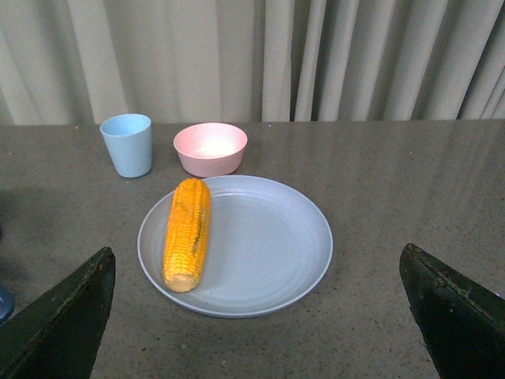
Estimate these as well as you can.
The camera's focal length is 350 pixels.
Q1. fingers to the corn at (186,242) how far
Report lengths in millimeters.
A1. around 273 millimeters

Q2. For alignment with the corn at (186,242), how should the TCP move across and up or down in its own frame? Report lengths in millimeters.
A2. left: 52 millimeters and down: 172 millimeters

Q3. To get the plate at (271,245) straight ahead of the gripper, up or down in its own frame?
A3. down

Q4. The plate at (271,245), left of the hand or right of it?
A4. right

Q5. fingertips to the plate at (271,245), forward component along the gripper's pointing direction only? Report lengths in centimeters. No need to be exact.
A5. around 24 centimeters

